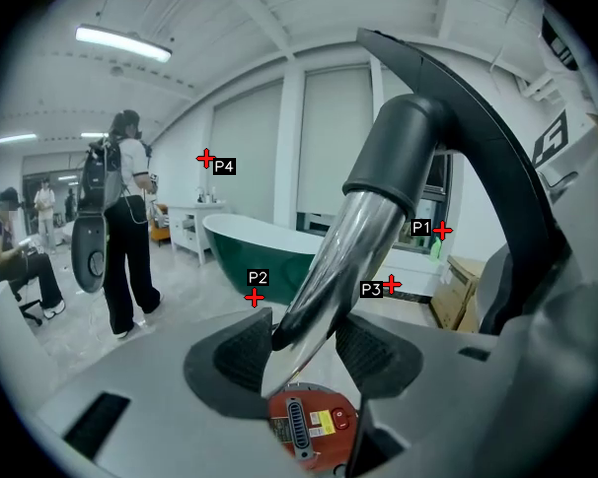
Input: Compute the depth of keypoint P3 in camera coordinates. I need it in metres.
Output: 1.30 m
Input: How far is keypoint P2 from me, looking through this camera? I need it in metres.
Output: 1.25 m
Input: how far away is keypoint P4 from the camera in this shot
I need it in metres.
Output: 2.17 m
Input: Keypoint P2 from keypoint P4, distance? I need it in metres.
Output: 2.45 m
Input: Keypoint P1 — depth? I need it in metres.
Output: 1.16 m
